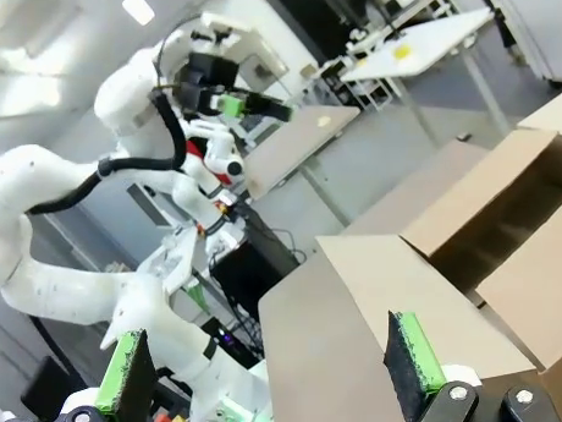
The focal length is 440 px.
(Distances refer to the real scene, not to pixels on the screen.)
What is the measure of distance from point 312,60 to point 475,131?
2598 mm

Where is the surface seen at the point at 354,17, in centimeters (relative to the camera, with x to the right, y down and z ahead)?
(87.6, -222.7, 479.6)

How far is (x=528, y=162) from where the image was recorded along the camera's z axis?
514 mm

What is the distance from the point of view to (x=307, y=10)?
4735 mm

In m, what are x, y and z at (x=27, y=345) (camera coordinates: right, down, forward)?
(-2.035, 1.078, 3.079)

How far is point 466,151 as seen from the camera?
906 mm

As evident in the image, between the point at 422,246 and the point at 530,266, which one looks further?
the point at 422,246

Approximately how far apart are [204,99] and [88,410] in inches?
22.23

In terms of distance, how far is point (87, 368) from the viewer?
3.563 metres

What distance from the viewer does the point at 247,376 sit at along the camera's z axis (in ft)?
3.021

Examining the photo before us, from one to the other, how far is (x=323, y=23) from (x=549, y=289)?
4.983 meters

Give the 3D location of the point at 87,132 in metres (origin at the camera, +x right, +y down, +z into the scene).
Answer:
(-2.070, -0.859, 4.445)

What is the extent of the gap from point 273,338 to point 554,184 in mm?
588

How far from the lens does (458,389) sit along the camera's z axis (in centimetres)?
9.4

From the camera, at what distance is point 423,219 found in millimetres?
609

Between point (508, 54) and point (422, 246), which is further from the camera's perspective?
point (508, 54)

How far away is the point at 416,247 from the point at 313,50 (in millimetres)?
4696

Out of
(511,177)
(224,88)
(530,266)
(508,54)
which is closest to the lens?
(530,266)

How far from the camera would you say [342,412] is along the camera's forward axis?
1.853 ft

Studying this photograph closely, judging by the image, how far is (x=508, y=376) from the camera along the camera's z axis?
0.303m

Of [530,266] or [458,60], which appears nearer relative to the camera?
[530,266]

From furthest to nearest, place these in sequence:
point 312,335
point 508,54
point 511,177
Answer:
point 508,54, point 312,335, point 511,177

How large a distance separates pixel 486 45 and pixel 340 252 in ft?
14.429
